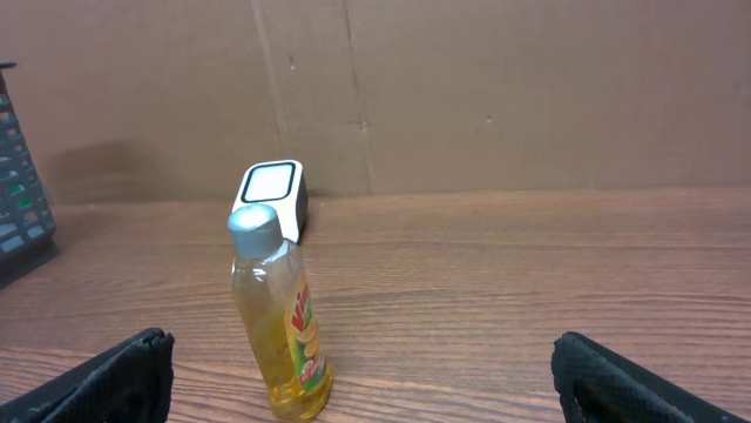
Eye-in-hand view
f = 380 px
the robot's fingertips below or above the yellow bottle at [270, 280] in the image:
below
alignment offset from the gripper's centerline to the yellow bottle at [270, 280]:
6.5 centimeters to the left / 6.8 centimeters down
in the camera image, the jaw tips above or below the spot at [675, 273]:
below
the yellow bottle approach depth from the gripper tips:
12.7 centimeters
